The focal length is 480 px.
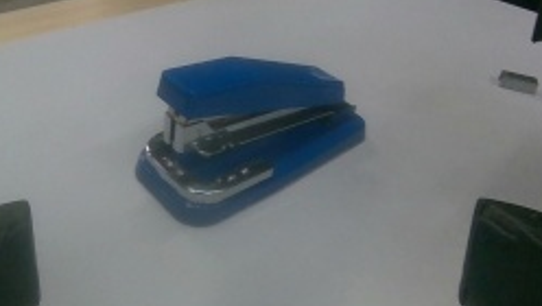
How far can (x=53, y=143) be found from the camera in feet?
0.795

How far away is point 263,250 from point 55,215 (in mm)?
96

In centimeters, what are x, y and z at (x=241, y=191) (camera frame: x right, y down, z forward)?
(-1.5, 1.8, 22.4)

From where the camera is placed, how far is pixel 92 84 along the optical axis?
29.5 cm

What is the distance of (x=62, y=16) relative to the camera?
0.418 meters

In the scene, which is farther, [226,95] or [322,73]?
[322,73]

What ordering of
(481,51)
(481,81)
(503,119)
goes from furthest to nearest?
1. (481,51)
2. (481,81)
3. (503,119)

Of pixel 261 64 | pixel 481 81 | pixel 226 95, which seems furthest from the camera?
pixel 481 81

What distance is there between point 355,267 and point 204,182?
76 millimetres

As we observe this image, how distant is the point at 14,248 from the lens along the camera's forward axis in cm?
6.9

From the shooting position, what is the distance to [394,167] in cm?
27.8

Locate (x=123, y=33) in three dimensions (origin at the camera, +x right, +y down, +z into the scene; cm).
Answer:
(-11.3, -9.1, 35.6)

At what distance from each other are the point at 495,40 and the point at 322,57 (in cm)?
17.4

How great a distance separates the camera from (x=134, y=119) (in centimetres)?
27.1

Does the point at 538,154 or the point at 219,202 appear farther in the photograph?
the point at 538,154

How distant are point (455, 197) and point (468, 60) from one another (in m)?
0.184

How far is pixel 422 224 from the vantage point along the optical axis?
243 mm

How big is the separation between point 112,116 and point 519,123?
0.262 m

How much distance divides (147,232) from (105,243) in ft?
0.062

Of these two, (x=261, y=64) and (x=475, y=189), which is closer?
(x=261, y=64)

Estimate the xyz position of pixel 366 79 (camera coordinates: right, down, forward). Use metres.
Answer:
(0.065, -0.051, 0.355)

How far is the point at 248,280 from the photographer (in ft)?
0.640

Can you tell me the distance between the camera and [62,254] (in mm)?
187
